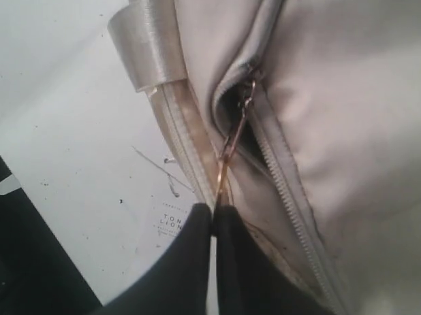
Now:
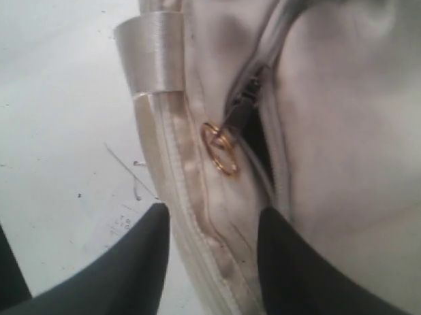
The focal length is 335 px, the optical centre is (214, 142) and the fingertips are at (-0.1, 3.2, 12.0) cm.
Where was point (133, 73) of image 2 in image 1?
[132, 67]
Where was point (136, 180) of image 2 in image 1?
[170, 177]
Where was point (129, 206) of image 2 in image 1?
[170, 204]
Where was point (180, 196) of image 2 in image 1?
[203, 190]
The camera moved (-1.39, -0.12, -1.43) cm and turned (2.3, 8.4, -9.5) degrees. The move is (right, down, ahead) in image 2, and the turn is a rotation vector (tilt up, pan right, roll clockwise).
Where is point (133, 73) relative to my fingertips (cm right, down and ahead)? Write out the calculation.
In image 1: (132, 67)
Lens distortion: small
Corrected for the turn = (132, 67) rotated by (-2.3, -8.4, 9.5) degrees = (92, 61)
Shift in x = 92 − 133 = -41 px
Pixels from centre = 92 − 214 = -122 px
Depth = (focal length × move right − pixels from centre × move ahead) ÷ shift = (335 × (-1.39) − (-122) × (-1.43)) ÷ (-41) = (-465.65 − 174.46) ÷ (-41) = -640.11 ÷ (-41) = 15.6 cm
Right of the camera = (x − centre x) × depth ÷ focal length = (133 − 214) × 15.6 ÷ 335 = -3.8 cm
Down from the camera = (y − centre y) × depth ÷ focal length = (73 − 142) × 15.6 ÷ 335 = -3.2 cm
Offset = (right, down, depth) − fingertips = (-3.8, -3.2, 15.6) − (-0.1, 3.2, 12.0) = (-3.7, -6.4, 3.6) cm
If I closed now, would that point be between the fingertips? no
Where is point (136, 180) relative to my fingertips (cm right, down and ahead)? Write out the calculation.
In image 1: (170, 177)
Lens distortion: small
Corrected for the turn = (170, 177) rotated by (-2.3, -8.4, 9.5) degrees = (112, 180)
Shift in x = 112 − 136 = -24 px
Pixels from centre = 112 − 214 = -102 px
Depth = (focal length × move right − pixels from centre × move ahead) ÷ shift = (335 × (-1.39) − (-102) × (-1.43)) ÷ (-24) = (-465.65 − 145.86) ÷ (-24) = -611.51 ÷ (-24) = 25.5 cm
Right of the camera = (x − centre x) × depth ÷ focal length = (136 − 214) × 25.5 ÷ 335 = -5.9 cm
Down from the camera = (y − centre y) × depth ÷ focal length = (180 − 142) × 25.5 ÷ 335 = 2.9 cm
Offset = (right, down, depth) − fingertips = (-5.9, 2.9, 25.5) − (-0.1, 3.2, 12.0) = (-5.8, -0.3, 13.5) cm
If I closed now, would that point be between the fingertips? no
